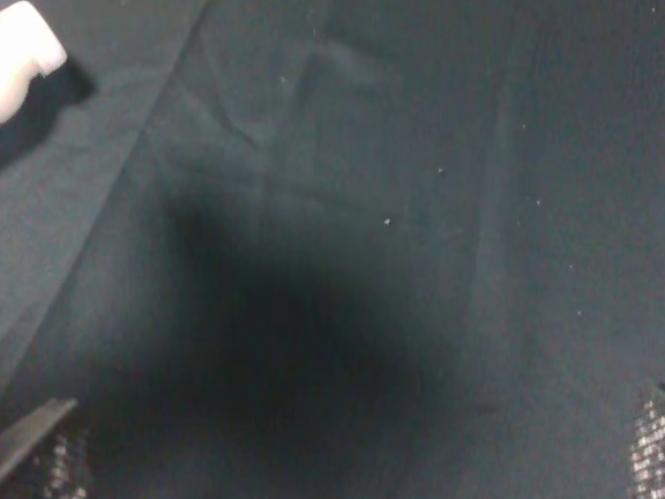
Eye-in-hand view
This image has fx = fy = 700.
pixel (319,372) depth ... 0.353 m.
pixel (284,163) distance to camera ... 0.406 m.
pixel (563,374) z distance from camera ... 0.346 m.
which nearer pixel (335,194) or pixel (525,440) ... Pixel (525,440).
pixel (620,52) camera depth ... 0.426 m.
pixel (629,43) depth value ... 0.429 m.
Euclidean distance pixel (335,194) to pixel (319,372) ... 0.102 m.
